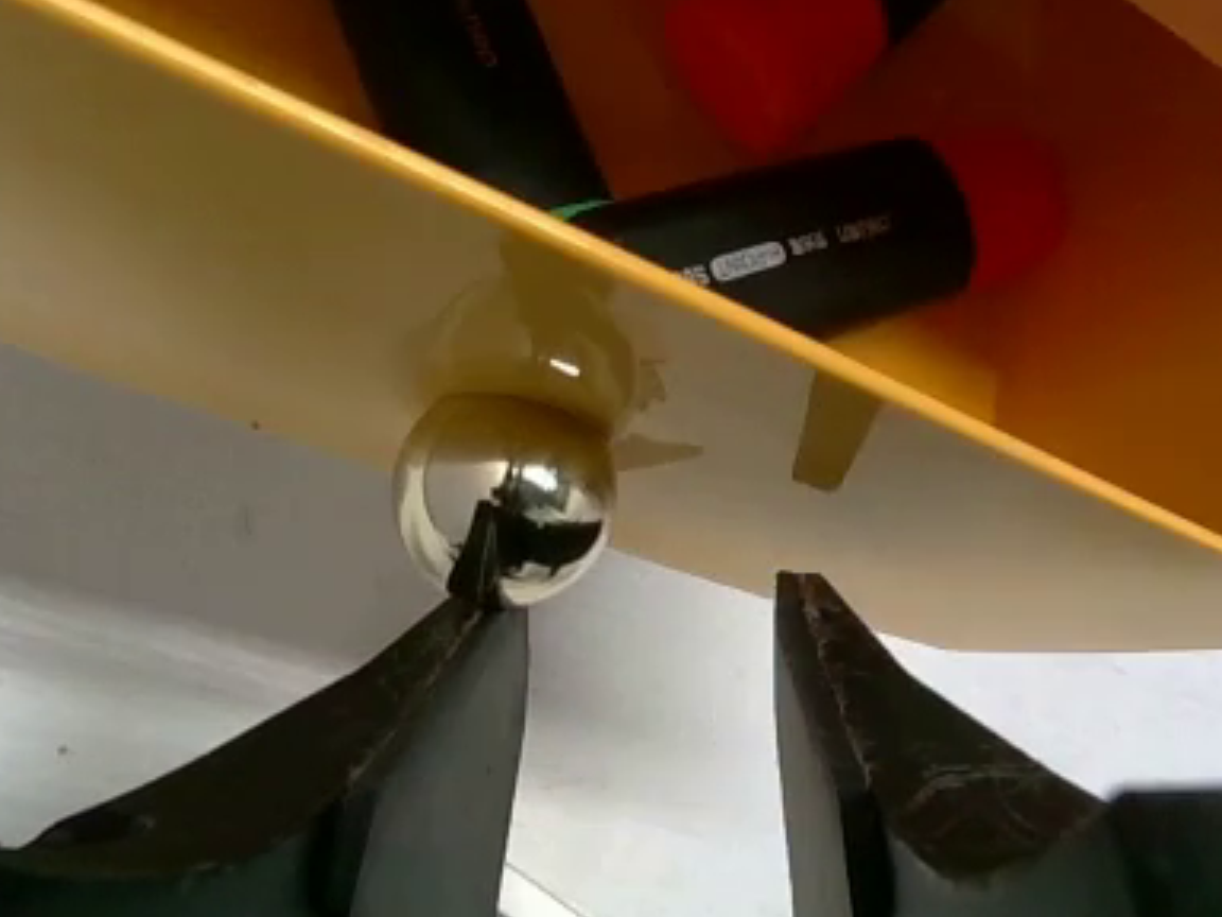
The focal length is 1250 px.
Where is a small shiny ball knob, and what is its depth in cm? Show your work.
Location: (507, 479)
Edges: (397, 474), (605, 523)
Size in pixels = √((605 - 397)² + (523 - 474)²) = 214 px
Real size ≈ 2.1 cm
Depth = focal length × real size / size in pixels = 1250 × 2.1 / 214 = 12.3 cm
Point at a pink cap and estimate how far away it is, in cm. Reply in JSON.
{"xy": [784, 30], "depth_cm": 18.7}
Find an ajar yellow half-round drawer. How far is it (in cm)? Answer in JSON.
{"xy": [27, 87], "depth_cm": 8.7}
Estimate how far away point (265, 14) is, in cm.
16.0
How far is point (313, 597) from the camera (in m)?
0.253
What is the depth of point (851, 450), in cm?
12.7
